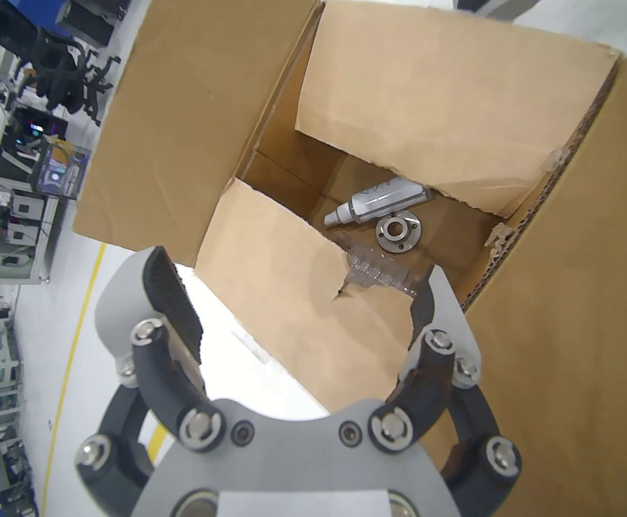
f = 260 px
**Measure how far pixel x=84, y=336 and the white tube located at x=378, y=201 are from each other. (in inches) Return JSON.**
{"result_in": 114.1}

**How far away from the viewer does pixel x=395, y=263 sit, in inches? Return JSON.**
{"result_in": 12.8}

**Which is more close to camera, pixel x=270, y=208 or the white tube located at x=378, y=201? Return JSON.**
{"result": "pixel x=270, y=208"}

